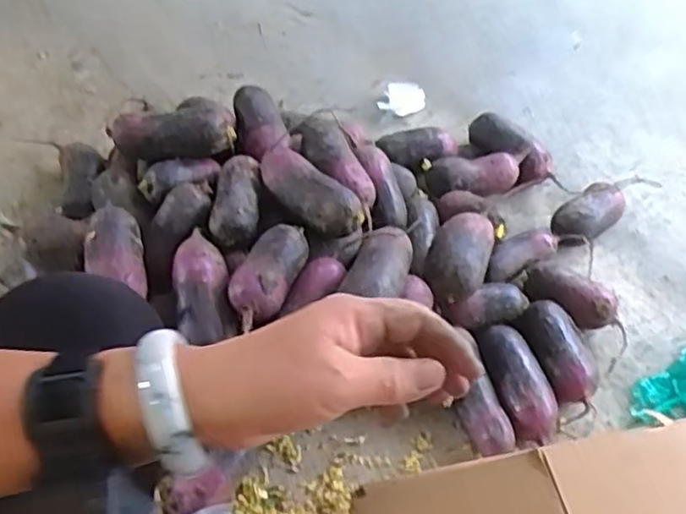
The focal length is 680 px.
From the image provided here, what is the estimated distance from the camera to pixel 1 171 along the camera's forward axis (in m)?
1.04

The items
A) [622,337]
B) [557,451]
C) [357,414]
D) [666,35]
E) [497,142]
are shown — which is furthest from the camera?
[666,35]

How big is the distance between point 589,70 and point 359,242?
60.6cm

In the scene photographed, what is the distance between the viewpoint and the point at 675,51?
1.17 meters

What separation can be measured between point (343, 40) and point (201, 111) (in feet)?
1.69

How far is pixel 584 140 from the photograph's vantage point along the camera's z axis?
1070 mm

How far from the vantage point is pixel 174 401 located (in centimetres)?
30.7

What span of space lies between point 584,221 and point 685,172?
244 mm

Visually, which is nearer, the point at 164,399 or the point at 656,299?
the point at 164,399

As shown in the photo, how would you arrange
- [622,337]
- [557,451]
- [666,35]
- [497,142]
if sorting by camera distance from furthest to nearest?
[666,35] → [497,142] → [622,337] → [557,451]

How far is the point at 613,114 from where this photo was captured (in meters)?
1.10

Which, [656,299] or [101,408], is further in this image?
[656,299]

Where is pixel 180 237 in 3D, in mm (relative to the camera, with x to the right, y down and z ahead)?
(-188, -23, 784)

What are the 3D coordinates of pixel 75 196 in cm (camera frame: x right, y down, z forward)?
(-36.4, -8.2, 92.3)

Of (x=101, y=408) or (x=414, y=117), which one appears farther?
(x=414, y=117)

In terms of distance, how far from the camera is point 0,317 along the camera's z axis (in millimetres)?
446

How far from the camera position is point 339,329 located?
0.32m

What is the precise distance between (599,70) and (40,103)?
0.94 metres

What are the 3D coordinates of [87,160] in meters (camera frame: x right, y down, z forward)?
(-0.367, -0.139, 0.975)

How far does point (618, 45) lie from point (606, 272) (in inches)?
18.38

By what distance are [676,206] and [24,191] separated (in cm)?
96.4

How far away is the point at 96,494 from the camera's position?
293 mm

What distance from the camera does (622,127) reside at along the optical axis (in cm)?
108.8
